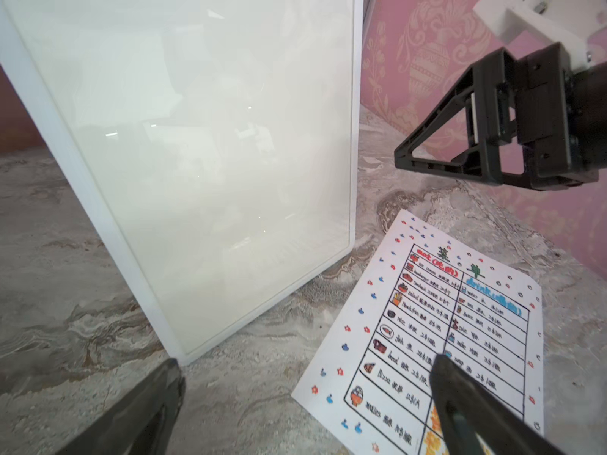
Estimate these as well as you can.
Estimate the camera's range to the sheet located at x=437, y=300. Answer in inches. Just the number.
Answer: 12.4
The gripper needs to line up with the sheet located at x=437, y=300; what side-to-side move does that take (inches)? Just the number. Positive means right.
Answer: 6.3
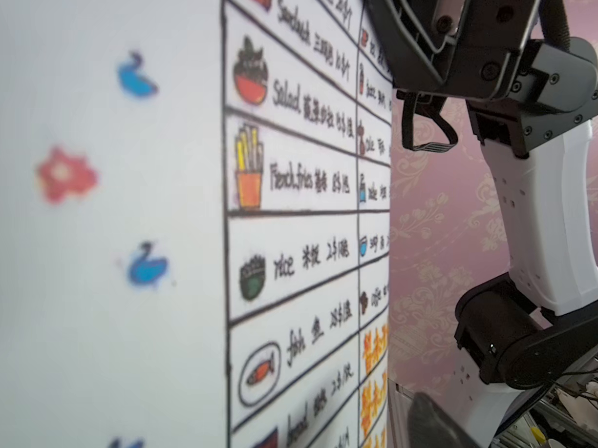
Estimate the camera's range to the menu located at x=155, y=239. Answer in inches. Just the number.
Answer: 2.0
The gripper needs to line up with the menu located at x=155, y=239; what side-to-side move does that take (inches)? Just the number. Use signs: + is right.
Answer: -0.7
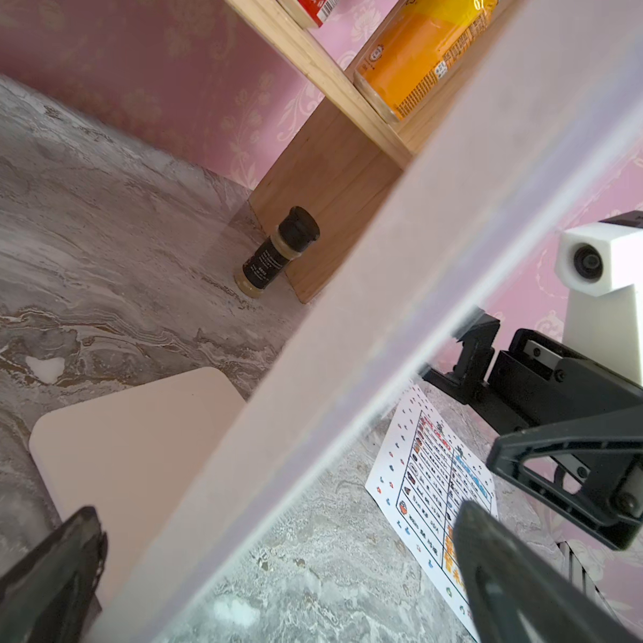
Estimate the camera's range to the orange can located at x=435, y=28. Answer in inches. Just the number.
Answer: 11.5
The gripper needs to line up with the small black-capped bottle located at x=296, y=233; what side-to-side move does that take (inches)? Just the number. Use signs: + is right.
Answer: 0.7
